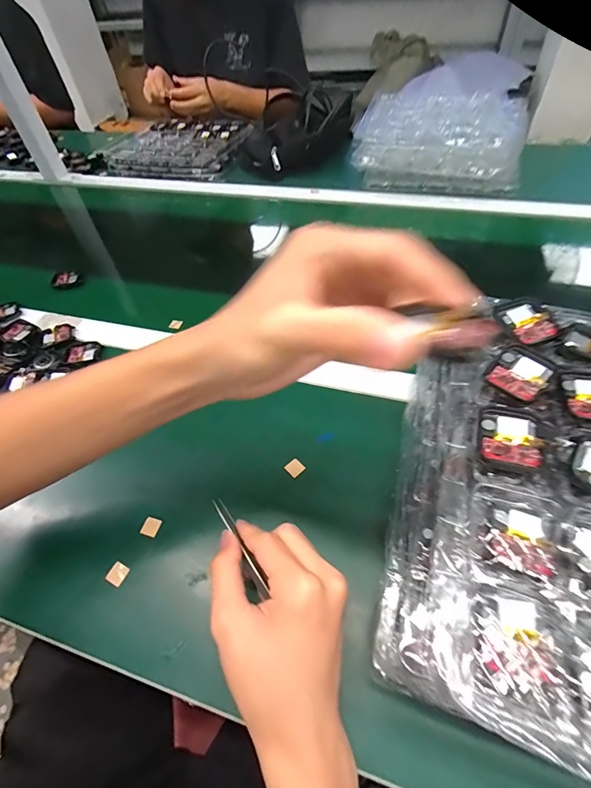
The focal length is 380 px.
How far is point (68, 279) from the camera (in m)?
0.600
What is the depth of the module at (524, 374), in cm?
26.1
